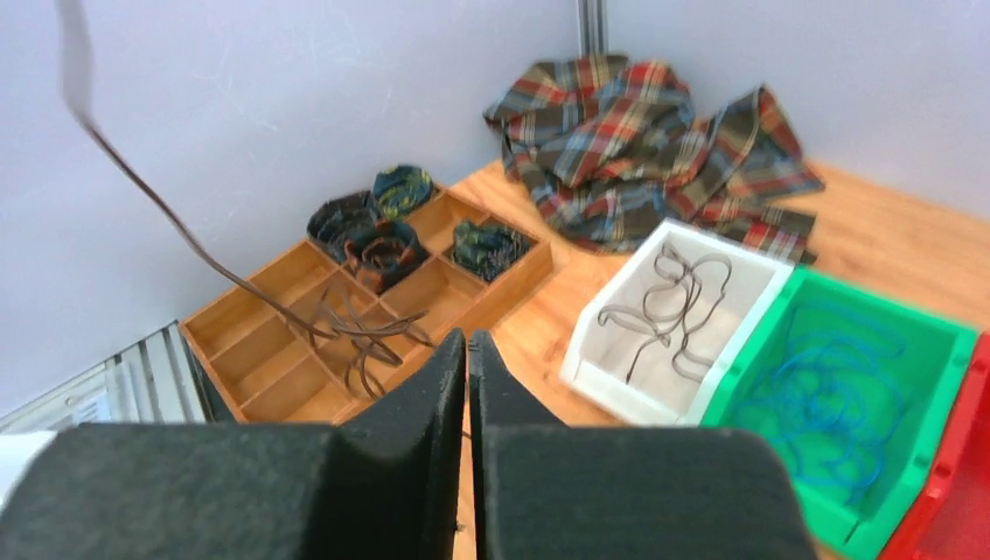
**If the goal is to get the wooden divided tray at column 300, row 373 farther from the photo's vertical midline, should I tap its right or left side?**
right

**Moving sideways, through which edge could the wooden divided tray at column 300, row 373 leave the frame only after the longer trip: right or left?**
right

